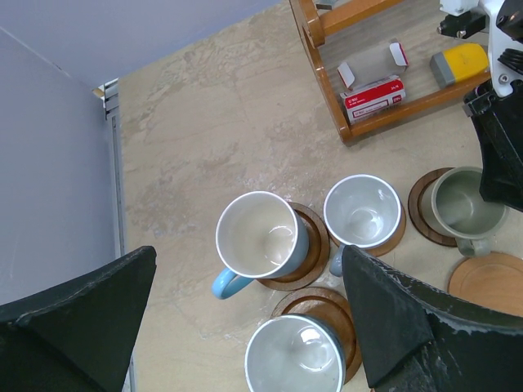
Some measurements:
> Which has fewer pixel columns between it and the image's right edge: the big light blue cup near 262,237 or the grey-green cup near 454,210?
The grey-green cup
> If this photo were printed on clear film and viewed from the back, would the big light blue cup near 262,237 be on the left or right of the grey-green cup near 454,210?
Right
